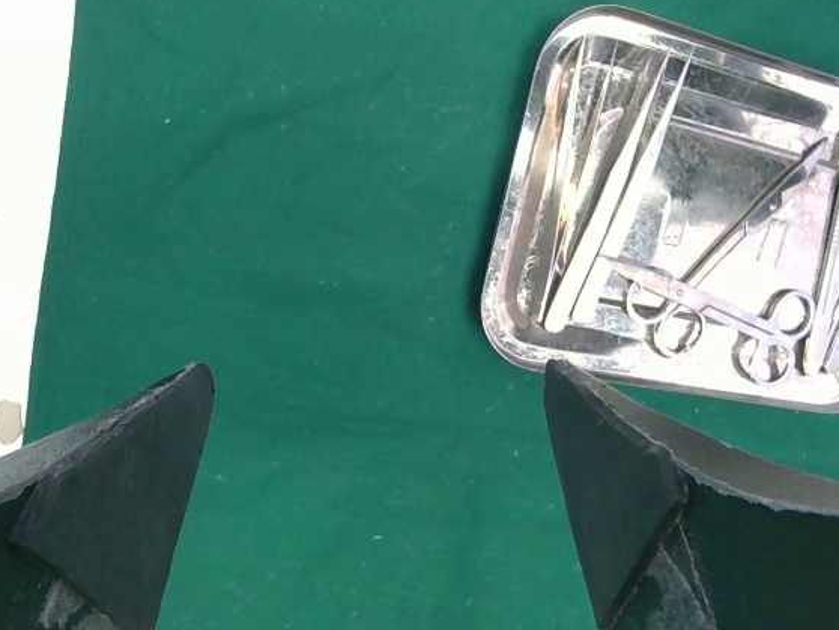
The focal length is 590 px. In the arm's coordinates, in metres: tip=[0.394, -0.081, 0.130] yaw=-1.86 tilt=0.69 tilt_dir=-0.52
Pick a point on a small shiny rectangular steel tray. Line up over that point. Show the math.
Small shiny rectangular steel tray: at (683, 155)
Going straight down, the gripper lands at: (341, 285)
Offset right in the picture ≈ 0.163 m
Offset up in the picture ≈ 0.058 m
Picture right, in the arm's axes = (cos(yaw), sin(yaw)) = (cos(-1.86), sin(-1.86)) = (-0.285, -0.958)
Picture up, in the arm's axes = (-sin(yaw), cos(yaw)) = (0.958, -0.285)
Move = offset right × picture right + offset up × picture up = 0.163 × (-0.285, -0.958) + 0.058 × (0.958, -0.285) = (0.009, -0.173) m
New position = tip + move = (0.394, -0.081) + (0.009, -0.173) = (0.403, -0.254) m
Distance to move = √(0.009² + (-0.173)²) = 0.173 m
Lined up to begin with (within 0.02 m)? 0.173 ≥ 0.02, so no
